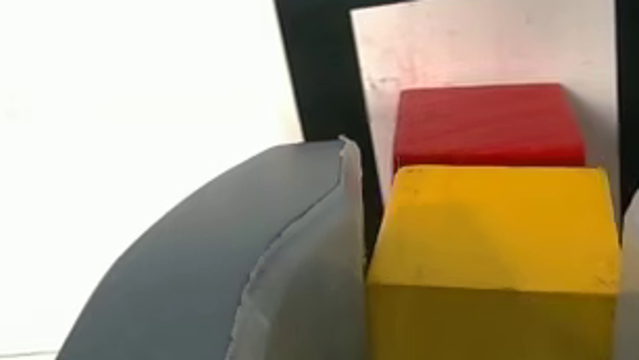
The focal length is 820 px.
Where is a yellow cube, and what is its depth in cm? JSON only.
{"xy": [477, 348], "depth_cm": 12.2}
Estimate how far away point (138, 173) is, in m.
0.222
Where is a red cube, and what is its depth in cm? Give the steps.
Position in the image: (500, 123)
Opposite edges: (397, 130), (578, 124)
Size in the image = sqrt((578 - 397)^2 + (130 - 124)^2) = 181 px
True size ≈ 3.8 cm
Depth = focal length * true size / size in the image = 820 * 3.8 / 181 = 17.2 cm
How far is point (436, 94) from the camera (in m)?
0.198
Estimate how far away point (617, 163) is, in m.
0.207
